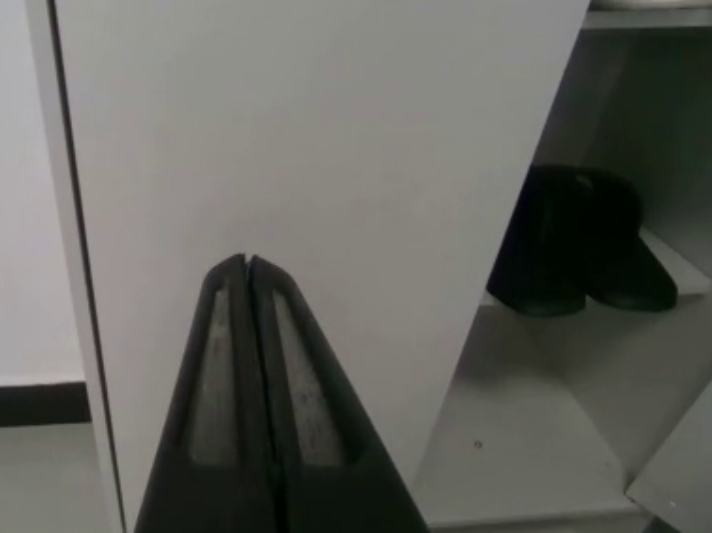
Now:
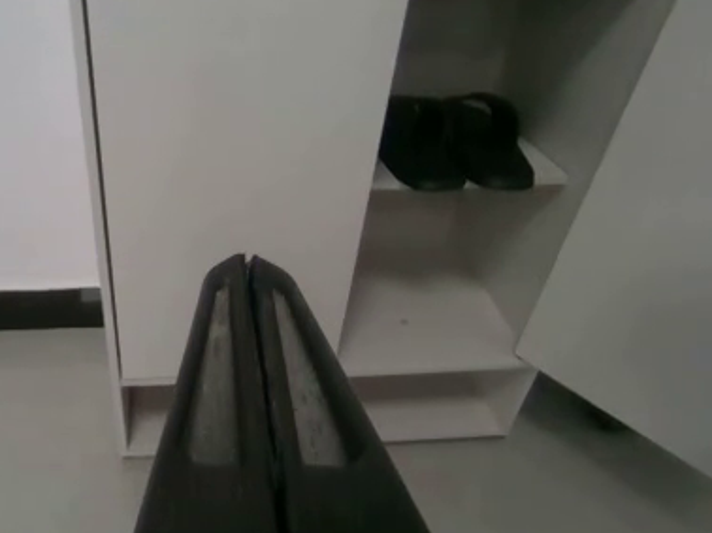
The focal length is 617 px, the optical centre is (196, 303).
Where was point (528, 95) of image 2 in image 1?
[648, 167]
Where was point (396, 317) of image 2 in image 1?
[467, 438]
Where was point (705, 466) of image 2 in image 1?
out of view
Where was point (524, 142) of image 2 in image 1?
[647, 232]
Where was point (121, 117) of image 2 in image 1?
[115, 262]
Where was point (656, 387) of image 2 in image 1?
out of view
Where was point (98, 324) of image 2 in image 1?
[97, 421]
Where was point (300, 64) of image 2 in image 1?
[383, 183]
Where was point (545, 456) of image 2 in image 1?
out of view
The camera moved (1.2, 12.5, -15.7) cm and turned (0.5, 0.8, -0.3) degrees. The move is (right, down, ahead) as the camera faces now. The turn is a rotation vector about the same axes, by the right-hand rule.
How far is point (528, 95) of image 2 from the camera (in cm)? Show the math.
In image 1: (648, 167)
Lens distortion: too large to triangulate
Estimated depth ≈ 69.9 cm
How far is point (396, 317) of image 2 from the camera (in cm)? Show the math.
In image 1: (467, 438)
Lens distortion: small
With the camera's turn undone = (467, 438) rotated by (-0.5, -0.8, 0.3) degrees = (457, 444)
Disparity in y = 444 - 317 = 127 px
Pixels from centre = 444 - 303 = 141 px
Depth = (focal length * move down - pixels from centre * move ahead) / disparity = (617 * 12.5 - 141 * (-15.7)) / 127 = (7712.5 - (-2213.7)) / 127 = 9926.2 / 127 = 78.2 cm
